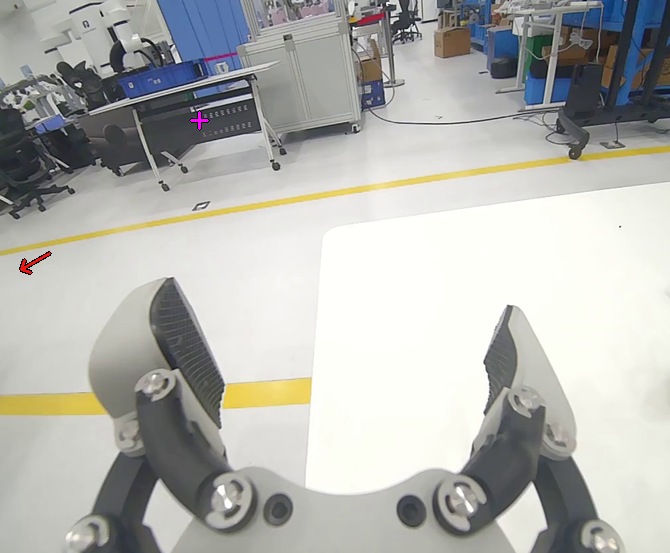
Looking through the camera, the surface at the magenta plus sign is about 2.76 m away.
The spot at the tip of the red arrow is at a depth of 2.40 m.
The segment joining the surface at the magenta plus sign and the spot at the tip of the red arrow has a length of 1.84 m.
